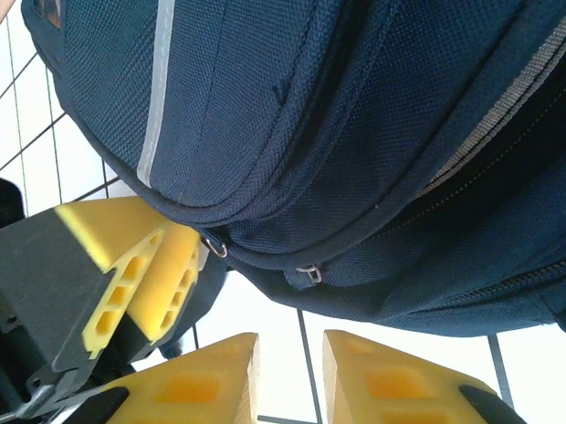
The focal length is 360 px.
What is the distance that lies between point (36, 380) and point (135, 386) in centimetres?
9.1

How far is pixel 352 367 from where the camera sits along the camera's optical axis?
0.07m

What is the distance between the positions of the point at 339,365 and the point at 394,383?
12 mm

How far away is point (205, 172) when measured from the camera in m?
0.11

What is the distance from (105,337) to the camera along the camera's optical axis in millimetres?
140

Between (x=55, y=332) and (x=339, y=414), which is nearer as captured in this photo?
(x=339, y=414)

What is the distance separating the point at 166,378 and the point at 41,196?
0.46 meters

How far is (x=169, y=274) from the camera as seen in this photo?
0.18 meters

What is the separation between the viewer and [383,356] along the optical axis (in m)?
0.07

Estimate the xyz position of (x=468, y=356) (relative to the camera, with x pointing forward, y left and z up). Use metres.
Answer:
(0.161, -0.084, -0.065)

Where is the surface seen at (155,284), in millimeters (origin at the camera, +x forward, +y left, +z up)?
(181, 64, -37)

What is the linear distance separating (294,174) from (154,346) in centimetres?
14.0

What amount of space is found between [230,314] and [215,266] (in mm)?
35

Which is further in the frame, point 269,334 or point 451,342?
point 269,334

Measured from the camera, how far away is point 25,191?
18.45 inches

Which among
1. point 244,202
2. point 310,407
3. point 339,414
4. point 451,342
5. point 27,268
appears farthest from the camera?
point 310,407

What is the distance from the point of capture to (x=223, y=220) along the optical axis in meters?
0.12

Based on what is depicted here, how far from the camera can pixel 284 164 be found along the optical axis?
96 millimetres

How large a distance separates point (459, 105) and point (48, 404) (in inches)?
6.48

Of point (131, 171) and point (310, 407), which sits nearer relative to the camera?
point (131, 171)

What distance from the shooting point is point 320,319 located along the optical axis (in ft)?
0.68

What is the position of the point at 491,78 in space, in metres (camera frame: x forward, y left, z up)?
(0.072, -0.042, 0.027)

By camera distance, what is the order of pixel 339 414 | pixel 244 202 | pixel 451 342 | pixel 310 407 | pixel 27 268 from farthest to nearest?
pixel 310 407 > pixel 451 342 > pixel 27 268 > pixel 244 202 > pixel 339 414
